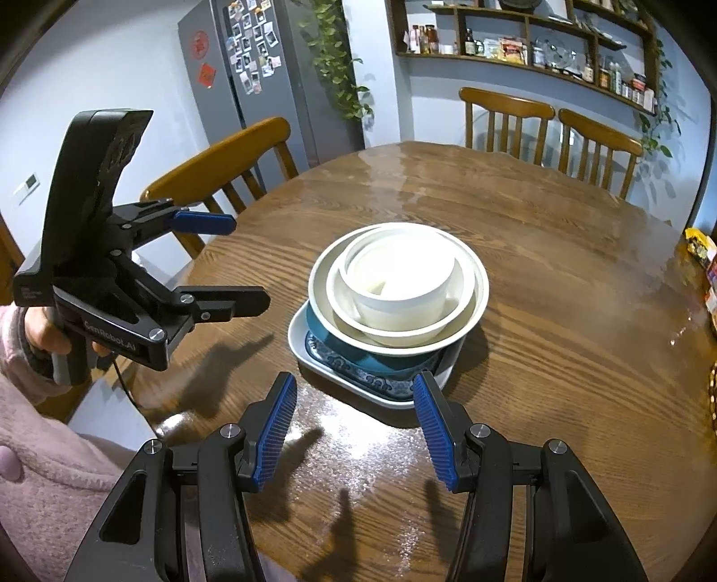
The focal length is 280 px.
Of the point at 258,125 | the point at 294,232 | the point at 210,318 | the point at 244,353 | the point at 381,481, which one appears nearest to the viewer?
the point at 210,318

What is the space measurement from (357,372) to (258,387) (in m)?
0.10

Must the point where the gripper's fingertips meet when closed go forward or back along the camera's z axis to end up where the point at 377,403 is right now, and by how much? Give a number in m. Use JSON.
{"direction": "forward", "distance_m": 0.067}

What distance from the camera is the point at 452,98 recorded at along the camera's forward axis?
3.517ft

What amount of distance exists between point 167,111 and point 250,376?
5.972ft

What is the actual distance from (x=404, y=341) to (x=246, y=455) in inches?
4.91

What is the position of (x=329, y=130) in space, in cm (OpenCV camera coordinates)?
(-13.6, -88.8, 119.2)

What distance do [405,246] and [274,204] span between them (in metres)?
0.35

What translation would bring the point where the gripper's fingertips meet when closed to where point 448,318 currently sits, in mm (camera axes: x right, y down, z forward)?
(60, -29, 46)

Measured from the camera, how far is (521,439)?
173 millimetres

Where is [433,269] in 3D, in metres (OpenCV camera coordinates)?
(0.056, -0.027, 0.196)

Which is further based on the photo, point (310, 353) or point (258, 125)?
point (258, 125)

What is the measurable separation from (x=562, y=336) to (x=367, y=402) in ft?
0.68

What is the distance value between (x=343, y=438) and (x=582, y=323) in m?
0.28

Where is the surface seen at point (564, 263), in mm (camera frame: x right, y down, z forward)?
(279, -58, 289)

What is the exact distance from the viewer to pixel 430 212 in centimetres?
39.0

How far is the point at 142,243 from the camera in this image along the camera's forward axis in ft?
0.51

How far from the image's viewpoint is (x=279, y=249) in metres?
0.38

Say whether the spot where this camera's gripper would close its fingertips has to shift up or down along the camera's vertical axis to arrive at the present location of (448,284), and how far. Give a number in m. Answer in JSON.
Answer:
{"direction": "up", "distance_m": 0.051}

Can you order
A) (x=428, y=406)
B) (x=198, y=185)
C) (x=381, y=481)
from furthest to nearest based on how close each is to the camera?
(x=198, y=185)
(x=381, y=481)
(x=428, y=406)

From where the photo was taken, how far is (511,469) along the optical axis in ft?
0.20

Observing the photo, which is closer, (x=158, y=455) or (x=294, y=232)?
(x=158, y=455)

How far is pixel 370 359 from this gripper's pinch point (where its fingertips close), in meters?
0.08

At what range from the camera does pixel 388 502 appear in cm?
16.1

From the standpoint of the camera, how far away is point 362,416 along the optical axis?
0.687ft

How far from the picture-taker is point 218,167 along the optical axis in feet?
1.63
